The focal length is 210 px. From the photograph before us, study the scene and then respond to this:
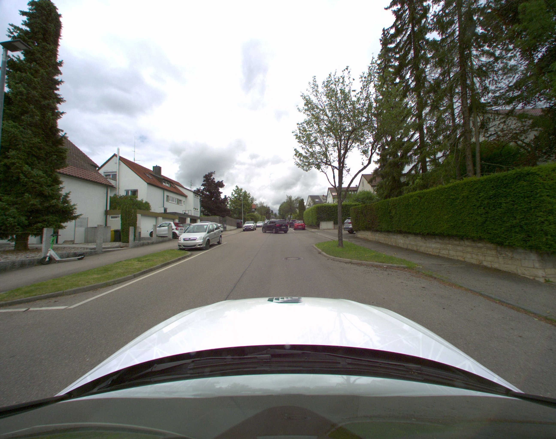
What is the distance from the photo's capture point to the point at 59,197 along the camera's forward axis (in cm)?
957

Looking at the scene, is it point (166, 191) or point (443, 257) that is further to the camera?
point (166, 191)

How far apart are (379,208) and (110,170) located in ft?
114

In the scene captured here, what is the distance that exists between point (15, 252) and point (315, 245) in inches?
521

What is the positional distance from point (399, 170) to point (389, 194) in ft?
8.07

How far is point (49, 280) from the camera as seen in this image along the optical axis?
583 cm

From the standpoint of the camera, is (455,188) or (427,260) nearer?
(455,188)

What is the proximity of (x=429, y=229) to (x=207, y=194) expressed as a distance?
4552 cm

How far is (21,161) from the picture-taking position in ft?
28.3

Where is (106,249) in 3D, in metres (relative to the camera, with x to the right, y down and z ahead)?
(-9.96, 1.76, 11.81)

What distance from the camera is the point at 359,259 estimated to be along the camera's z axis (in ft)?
23.7

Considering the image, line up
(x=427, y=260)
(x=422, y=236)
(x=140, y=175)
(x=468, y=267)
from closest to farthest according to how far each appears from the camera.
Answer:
(x=468, y=267) < (x=427, y=260) < (x=422, y=236) < (x=140, y=175)

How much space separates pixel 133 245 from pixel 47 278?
742cm

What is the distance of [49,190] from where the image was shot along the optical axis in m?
9.26

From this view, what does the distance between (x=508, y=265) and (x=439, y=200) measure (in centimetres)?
252

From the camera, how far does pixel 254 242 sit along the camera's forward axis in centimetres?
1484

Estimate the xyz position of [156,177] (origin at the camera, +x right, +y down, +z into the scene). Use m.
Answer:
(-20.04, -6.39, 33.22)

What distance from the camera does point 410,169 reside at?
11458 mm

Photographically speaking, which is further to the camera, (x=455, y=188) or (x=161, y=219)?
(x=161, y=219)

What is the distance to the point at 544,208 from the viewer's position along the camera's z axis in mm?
4393

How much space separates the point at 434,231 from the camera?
752 centimetres

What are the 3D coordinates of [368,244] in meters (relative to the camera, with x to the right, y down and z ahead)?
(4.83, 1.42, 11.57)

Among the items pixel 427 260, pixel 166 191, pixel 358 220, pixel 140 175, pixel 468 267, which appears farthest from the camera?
pixel 166 191
